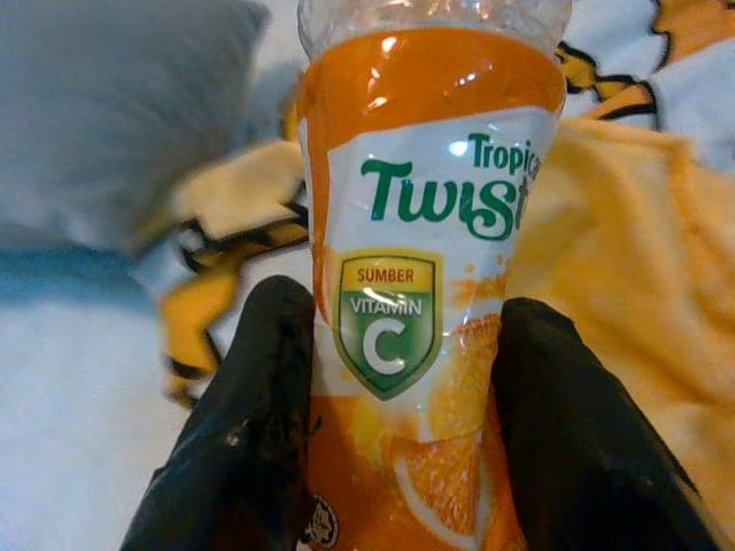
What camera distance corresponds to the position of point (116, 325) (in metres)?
0.287

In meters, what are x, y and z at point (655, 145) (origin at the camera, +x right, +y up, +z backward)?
(0.128, 0.056, -0.207)

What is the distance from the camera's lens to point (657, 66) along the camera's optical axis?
1.000ft

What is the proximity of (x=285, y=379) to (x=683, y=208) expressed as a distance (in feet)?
0.599

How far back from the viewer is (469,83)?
7.1 cm

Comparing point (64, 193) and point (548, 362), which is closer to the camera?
point (548, 362)

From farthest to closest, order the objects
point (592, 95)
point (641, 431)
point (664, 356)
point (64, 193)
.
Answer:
point (592, 95)
point (64, 193)
point (664, 356)
point (641, 431)

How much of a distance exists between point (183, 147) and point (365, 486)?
24.6 centimetres

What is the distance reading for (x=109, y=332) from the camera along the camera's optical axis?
11.23 inches

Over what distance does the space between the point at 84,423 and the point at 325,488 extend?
0.785 ft

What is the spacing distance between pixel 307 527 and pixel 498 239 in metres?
0.054

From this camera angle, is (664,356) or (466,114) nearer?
(466,114)

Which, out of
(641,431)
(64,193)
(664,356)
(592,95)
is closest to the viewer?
(641,431)

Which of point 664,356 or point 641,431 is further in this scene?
point 664,356

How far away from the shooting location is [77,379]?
27.2 centimetres

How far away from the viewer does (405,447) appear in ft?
0.227

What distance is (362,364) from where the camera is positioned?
0.072 meters

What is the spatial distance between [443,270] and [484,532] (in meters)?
0.040

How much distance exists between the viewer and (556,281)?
180 mm

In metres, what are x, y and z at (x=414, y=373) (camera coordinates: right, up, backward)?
(0.007, -0.015, -0.070)

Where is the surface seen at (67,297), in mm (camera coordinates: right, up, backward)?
(-198, -18, -309)

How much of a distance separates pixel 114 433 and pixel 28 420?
0.060m

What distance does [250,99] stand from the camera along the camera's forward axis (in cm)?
37.7
